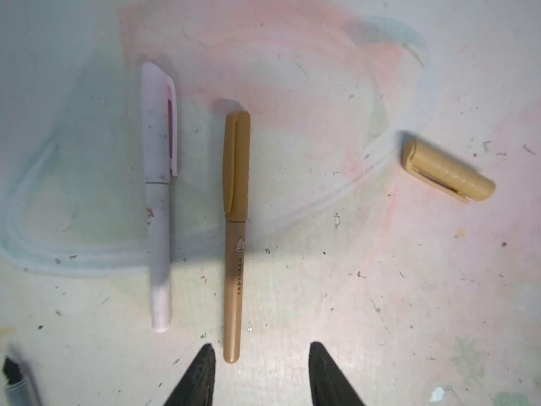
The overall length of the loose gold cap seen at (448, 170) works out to 6cm.
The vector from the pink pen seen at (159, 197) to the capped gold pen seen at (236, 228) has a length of 5cm.
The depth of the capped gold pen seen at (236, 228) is 13cm.
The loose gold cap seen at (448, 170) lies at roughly 13cm from the camera.
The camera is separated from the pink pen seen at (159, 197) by 12cm.
